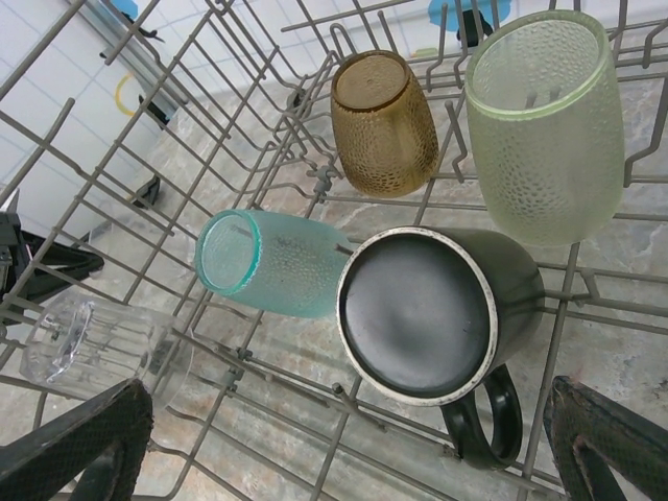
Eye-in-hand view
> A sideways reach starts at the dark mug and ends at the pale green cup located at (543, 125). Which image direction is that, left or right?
Right.
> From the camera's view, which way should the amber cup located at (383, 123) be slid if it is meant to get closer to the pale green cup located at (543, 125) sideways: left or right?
Right.
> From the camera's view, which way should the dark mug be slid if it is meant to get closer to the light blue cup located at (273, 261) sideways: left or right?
Left.
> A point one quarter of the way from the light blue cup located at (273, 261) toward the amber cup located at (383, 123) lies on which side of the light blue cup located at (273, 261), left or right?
Right.
